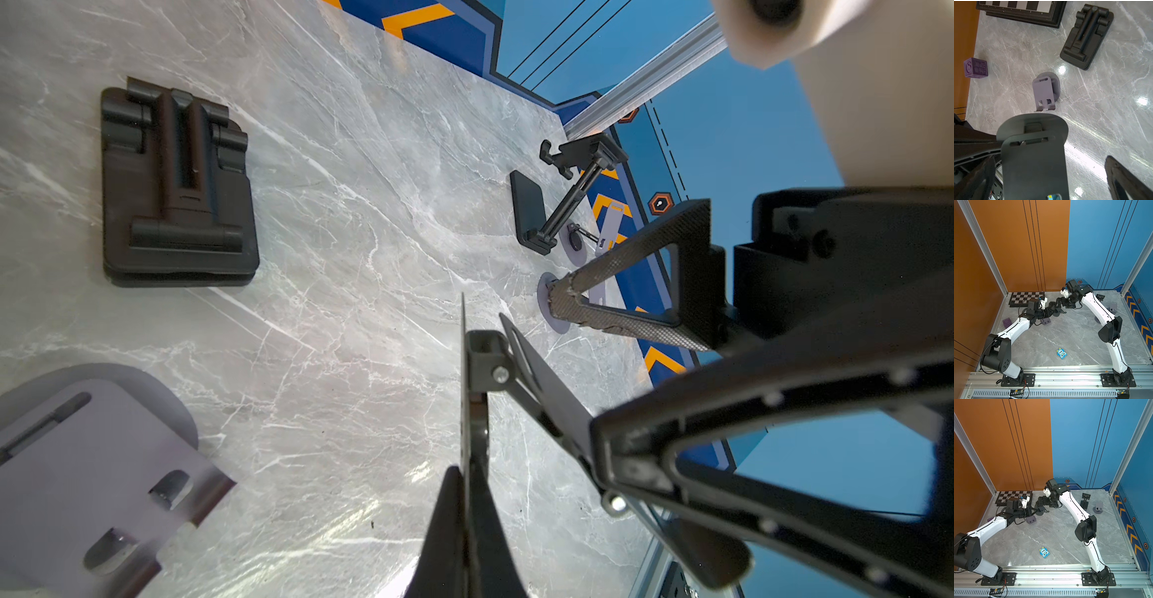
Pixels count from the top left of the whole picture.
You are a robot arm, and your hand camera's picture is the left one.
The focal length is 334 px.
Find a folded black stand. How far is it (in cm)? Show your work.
Pixel: (175, 191)
Edge pixels: (178, 89), (182, 286)
Apparent span = sqrt((182 - 178)^2 + (286 - 89)^2) = 197 px
Actual span: about 11.1 cm
Distance = focal length * actual span / apparent span = 334 * 11.1 / 197 = 18.8 cm
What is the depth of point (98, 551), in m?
0.146
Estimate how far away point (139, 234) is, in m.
0.169
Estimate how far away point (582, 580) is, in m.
0.371
